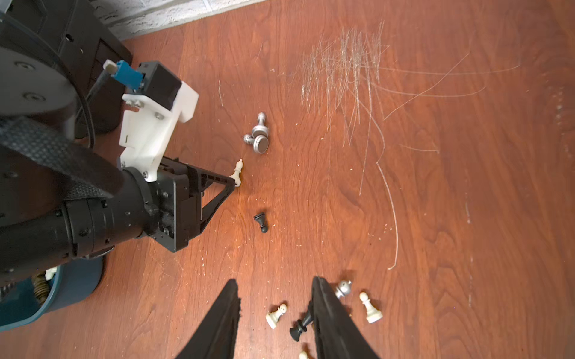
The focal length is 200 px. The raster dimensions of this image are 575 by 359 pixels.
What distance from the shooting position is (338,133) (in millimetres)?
268

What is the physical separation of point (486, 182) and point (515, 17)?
0.667ft

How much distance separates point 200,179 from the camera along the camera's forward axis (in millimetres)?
198

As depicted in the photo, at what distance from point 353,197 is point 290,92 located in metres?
0.170

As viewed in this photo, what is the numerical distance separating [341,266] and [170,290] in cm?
22.8

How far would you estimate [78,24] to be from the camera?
0.324 metres

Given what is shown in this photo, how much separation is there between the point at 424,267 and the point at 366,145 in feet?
0.456

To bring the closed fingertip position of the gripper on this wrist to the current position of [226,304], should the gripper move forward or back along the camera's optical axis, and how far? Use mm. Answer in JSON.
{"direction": "back", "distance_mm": 18}

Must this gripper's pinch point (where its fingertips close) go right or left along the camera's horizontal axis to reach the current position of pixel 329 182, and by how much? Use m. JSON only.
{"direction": "right", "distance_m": 0.064}

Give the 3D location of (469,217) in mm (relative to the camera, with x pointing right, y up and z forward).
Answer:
(199, -40, 209)

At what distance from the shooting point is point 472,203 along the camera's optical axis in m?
0.211

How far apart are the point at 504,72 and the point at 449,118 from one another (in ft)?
0.260

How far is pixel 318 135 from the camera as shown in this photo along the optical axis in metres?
0.274

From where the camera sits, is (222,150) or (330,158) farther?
(222,150)

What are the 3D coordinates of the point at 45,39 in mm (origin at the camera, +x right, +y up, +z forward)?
(-332, 182, 285)

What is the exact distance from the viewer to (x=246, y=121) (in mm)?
312

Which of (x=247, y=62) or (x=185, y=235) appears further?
(x=247, y=62)

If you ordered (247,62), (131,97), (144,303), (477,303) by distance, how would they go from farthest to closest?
1. (247,62)
2. (144,303)
3. (477,303)
4. (131,97)

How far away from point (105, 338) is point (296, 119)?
394mm

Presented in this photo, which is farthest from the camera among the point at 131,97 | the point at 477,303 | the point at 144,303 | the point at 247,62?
the point at 247,62

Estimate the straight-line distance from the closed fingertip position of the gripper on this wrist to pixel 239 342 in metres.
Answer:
0.197

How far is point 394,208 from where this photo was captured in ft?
0.748

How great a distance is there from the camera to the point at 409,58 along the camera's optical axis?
268 mm

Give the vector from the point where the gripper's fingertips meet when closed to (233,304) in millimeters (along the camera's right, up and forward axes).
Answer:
(-19, 2, -13)

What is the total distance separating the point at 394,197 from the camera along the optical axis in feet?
0.759

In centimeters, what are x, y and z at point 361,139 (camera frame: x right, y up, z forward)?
(10.7, 4.4, 25.8)

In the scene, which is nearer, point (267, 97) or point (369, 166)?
point (369, 166)
